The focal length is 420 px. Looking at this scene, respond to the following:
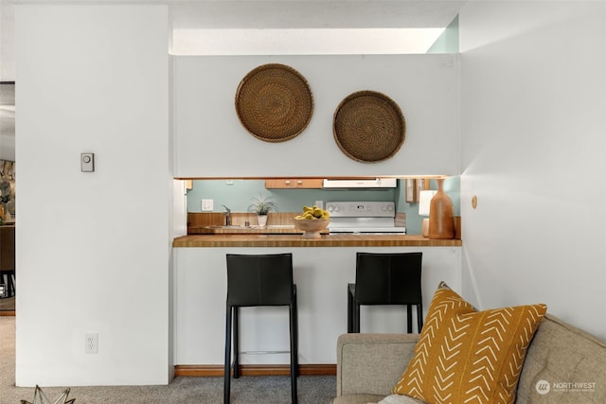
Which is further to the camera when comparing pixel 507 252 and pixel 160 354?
pixel 160 354

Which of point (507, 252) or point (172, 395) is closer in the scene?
point (507, 252)

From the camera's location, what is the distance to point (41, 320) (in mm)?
2779

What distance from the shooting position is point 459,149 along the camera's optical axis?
294 cm

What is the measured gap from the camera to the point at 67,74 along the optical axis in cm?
278

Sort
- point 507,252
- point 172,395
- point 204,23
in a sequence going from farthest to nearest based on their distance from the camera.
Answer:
1. point 204,23
2. point 172,395
3. point 507,252

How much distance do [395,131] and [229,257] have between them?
1454 millimetres

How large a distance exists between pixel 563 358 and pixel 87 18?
10.4 ft

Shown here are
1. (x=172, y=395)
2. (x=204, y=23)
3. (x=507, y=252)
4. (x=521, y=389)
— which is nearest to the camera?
(x=521, y=389)

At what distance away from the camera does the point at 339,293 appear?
9.68 ft

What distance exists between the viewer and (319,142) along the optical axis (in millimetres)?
2975

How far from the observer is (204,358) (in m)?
2.93

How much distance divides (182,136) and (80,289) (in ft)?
4.01

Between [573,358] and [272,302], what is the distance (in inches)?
61.9

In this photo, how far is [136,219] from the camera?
280 cm

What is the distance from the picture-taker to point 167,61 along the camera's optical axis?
2.80m

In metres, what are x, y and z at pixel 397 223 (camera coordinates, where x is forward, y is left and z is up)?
(5.54, -1.24, -0.29)

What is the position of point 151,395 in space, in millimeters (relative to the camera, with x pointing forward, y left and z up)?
(2637, 954, -1213)

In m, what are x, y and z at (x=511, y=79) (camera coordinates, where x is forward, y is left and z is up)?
(2.12, -1.05, 0.62)

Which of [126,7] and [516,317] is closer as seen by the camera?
[516,317]

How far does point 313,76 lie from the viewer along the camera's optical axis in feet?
9.78

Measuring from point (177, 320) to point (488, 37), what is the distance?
8.82 ft

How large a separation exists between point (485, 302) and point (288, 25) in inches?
95.5
